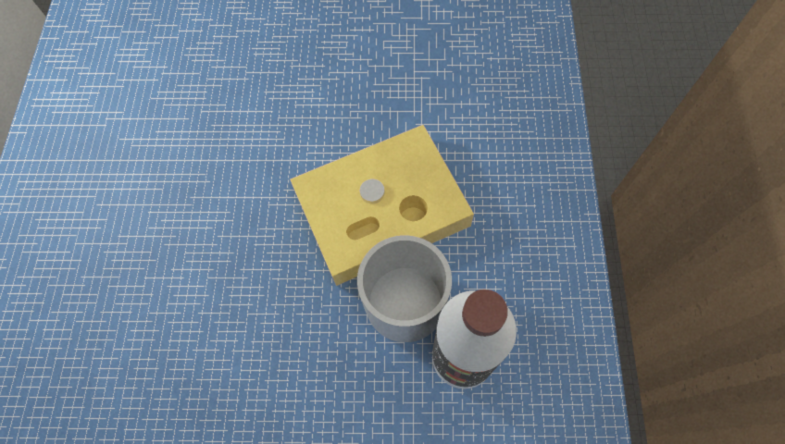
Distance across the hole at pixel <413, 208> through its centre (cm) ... 3
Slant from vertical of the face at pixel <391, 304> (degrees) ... 90
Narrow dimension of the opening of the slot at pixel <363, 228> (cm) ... 2
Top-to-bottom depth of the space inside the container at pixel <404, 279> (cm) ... 8
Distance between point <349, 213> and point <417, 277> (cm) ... 10
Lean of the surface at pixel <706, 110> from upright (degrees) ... 0
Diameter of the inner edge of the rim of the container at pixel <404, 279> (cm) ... 7
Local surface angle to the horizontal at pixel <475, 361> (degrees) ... 65
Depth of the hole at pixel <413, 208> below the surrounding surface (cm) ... 3
